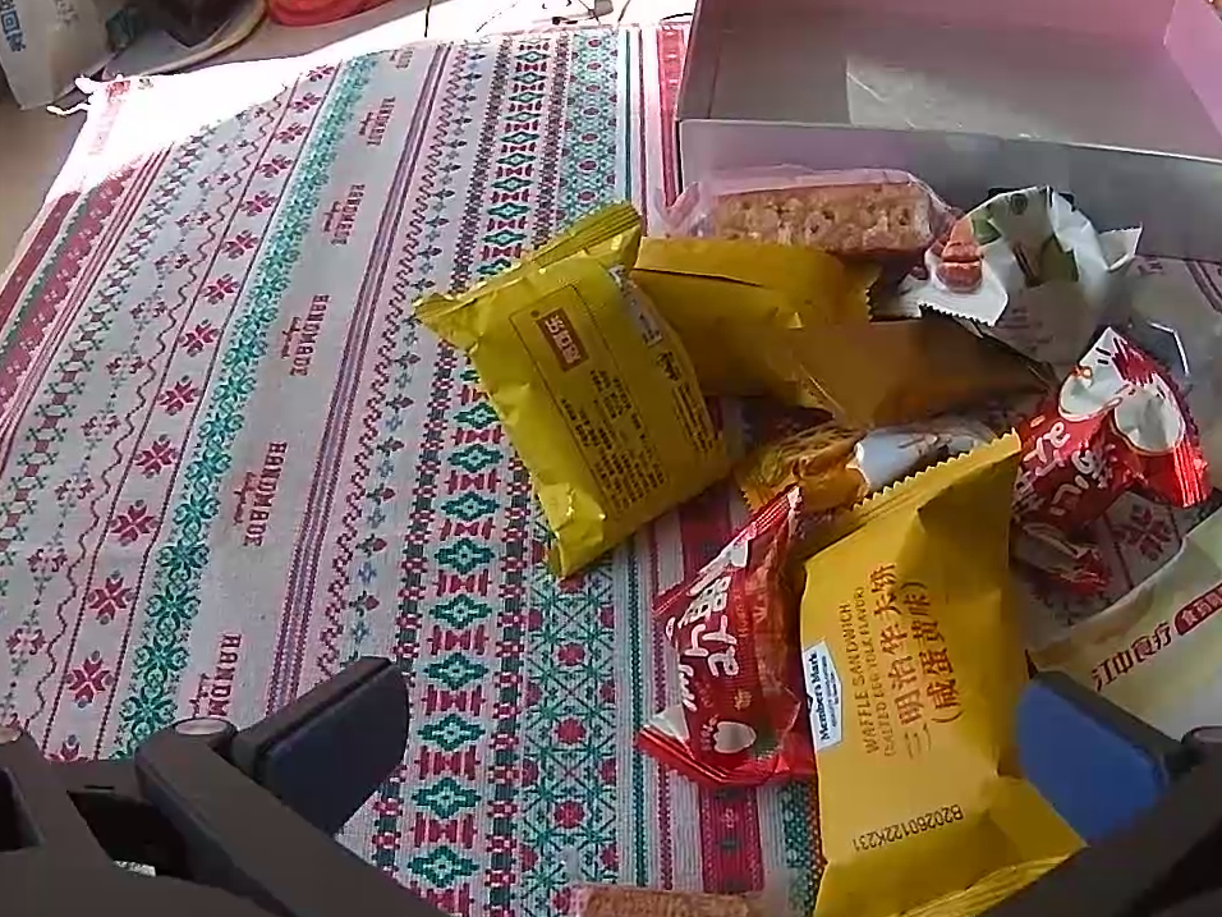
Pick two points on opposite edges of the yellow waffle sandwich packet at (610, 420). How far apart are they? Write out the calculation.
True size ≈ 7.6 cm
Endpoints: (524, 260), (661, 513)
Size in pixels = sqrt((661 - 524)^2 + (513 - 260)^2) = 288 px
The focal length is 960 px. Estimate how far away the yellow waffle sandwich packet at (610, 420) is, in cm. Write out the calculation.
Depth = focal length * true size / size in pixels = 960 * 7.6 / 288 = 25.3 cm
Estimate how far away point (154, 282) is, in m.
0.338
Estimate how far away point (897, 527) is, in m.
0.202
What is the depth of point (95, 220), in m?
0.373
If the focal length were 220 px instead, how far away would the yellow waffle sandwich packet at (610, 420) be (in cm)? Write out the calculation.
Depth = focal length * true size / size in pixels = 220 * 7.6 / 288 = 5.8 cm
